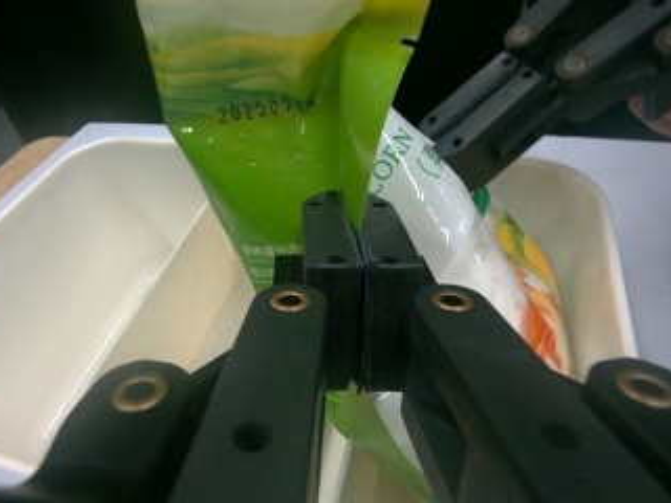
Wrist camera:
<question>Tell me how far into the scene the tray near x=28, y=304 sits, measured from the camera. Reply in plain English.</question>
<answer>Somewhere near 7.9 in.</answer>
<question>Need depth of the spot at x=621, y=45 from the camera. Reply in plain English.</question>
<answer>4.7 in from the camera.</answer>
<question>i need the depth for the spot at x=26, y=346
Reply in plain English.</question>
<answer>7.9 in.</answer>
<question>Distance of the spot at x=185, y=214 from the lens? Reply in plain English.</question>
<answer>The camera is 9.6 in from the spot at x=185, y=214.</answer>
<question>Between the spot at x=26, y=219 and the spot at x=609, y=271, what's closest to the camera? Reply in plain English.</question>
<answer>The spot at x=609, y=271, it seems.</answer>
<question>What is the direct line distance between the tray near x=28, y=304 and the spot at x=139, y=388? Reply in plain English.</question>
<answer>Looks like 7.2 in.</answer>
